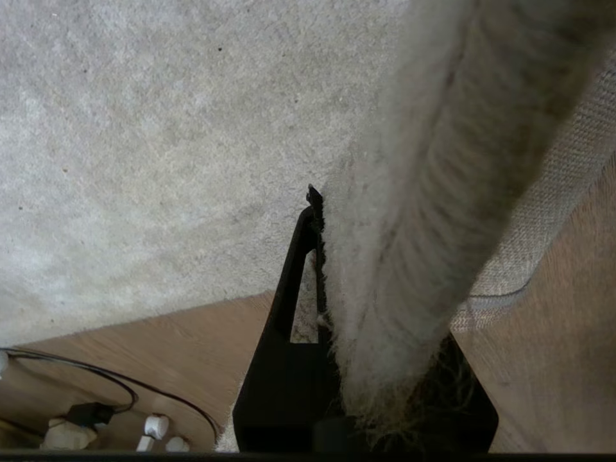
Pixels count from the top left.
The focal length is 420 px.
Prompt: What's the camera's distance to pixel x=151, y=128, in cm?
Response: 29.3 centimetres

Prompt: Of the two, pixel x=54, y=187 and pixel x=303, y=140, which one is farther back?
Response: pixel x=54, y=187

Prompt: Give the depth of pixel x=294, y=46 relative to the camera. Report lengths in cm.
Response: 23.7 centimetres

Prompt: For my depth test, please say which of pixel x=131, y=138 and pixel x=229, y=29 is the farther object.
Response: pixel x=131, y=138

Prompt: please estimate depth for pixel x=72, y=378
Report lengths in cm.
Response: 72.3 centimetres

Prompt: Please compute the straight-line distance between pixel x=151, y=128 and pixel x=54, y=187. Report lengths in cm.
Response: 13.0 centimetres

